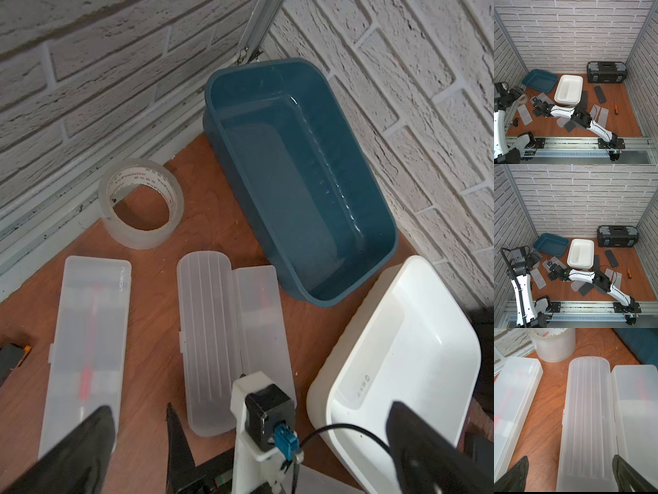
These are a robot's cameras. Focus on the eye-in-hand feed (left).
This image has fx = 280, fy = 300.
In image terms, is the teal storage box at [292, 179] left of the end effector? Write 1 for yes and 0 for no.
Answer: 0
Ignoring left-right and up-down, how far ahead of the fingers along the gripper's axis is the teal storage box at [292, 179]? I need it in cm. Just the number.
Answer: 44.1
